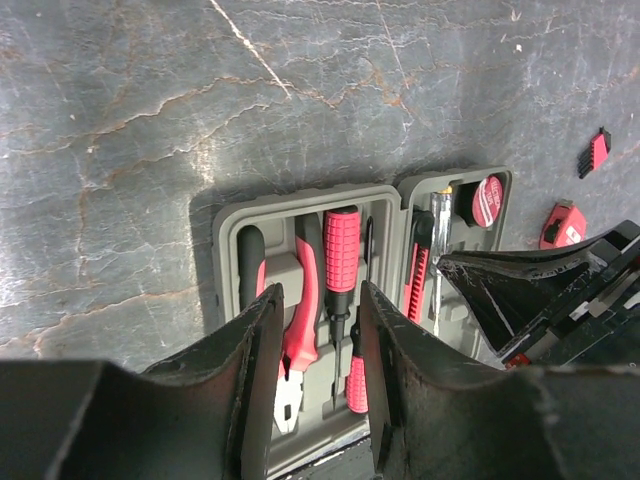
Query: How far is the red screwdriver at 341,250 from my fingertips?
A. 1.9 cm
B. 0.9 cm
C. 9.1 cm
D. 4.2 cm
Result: C
